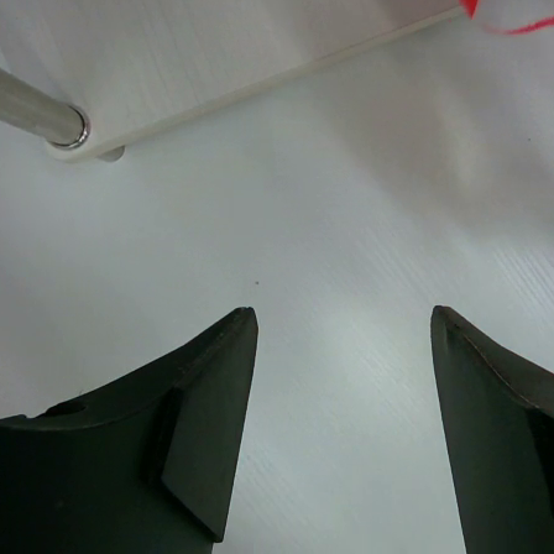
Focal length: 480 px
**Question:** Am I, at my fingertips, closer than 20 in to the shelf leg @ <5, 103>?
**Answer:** Yes

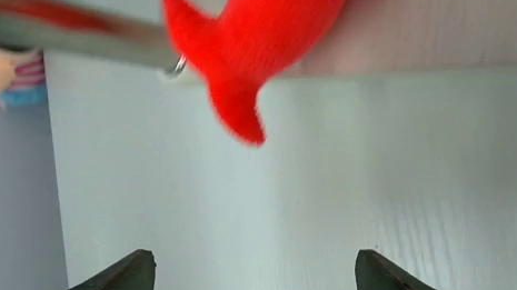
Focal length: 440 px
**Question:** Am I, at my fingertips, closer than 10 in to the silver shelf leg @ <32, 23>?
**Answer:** Yes

